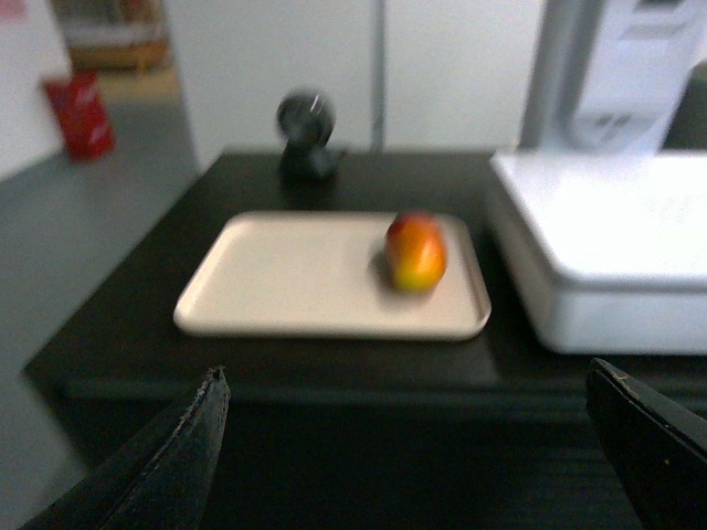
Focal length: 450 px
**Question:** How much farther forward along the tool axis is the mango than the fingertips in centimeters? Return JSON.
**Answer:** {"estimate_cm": 31.2}

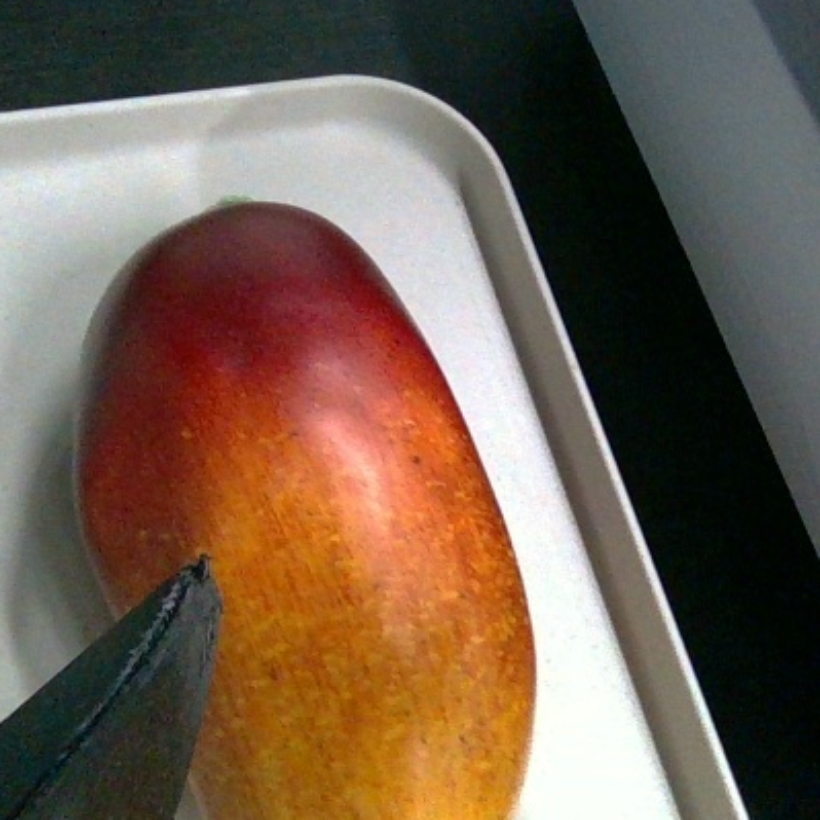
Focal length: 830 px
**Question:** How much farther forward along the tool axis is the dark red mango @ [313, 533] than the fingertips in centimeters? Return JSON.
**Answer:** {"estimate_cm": 0.9}

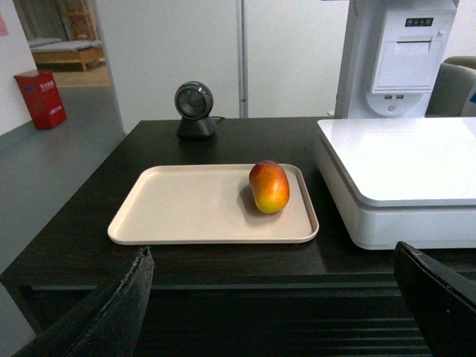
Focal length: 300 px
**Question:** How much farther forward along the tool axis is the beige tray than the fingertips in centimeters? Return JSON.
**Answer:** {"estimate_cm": 33.3}

